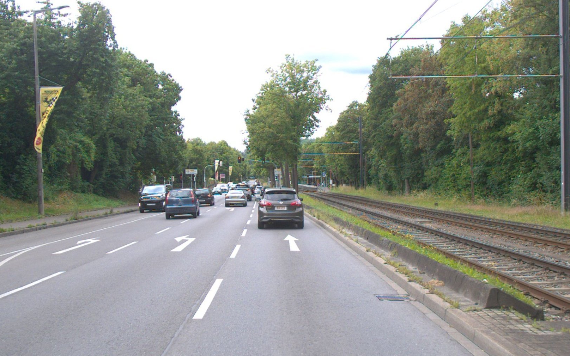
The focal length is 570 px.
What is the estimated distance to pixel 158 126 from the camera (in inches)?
2246

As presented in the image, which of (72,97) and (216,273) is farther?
(72,97)

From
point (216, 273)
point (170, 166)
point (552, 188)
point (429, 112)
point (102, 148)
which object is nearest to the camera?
point (216, 273)

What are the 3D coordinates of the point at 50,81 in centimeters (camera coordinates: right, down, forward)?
(-1379, -542, 3374)

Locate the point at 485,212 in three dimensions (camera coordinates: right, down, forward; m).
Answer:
(10.44, 1.73, 29.48)

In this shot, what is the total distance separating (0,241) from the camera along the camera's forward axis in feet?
63.9

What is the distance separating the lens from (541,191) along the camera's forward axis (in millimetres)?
31270

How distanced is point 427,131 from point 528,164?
582 inches

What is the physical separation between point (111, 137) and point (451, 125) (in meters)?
28.5

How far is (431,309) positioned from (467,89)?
28.1 metres

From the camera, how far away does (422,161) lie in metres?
53.9

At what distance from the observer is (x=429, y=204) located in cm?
4022

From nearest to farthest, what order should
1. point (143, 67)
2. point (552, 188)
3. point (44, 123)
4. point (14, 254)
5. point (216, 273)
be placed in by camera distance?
point (216, 273)
point (14, 254)
point (552, 188)
point (44, 123)
point (143, 67)

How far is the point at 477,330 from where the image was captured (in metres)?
5.84

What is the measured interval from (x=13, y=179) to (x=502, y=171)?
28.8 metres

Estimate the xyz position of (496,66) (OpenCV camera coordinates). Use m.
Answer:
(11.60, -5.84, 31.11)

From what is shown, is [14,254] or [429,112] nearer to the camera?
[14,254]

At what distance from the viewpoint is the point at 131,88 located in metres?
61.9

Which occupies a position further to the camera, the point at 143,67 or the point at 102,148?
the point at 143,67

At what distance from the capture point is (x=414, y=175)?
56.6 m

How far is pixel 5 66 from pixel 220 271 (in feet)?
87.9

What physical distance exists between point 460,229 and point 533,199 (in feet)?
39.1

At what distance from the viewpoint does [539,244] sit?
15599mm
